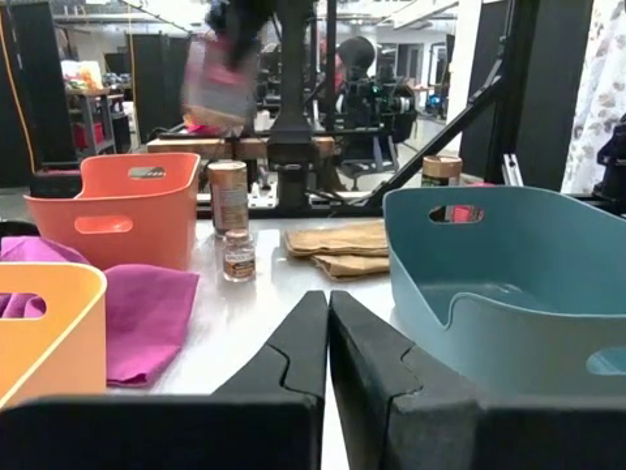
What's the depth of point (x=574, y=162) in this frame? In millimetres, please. 2947
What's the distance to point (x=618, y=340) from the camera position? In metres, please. 0.224
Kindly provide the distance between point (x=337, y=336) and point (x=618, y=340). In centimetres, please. 20.6
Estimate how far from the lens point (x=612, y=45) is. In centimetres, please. 266.3
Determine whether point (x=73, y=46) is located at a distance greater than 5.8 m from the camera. no
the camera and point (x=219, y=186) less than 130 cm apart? yes
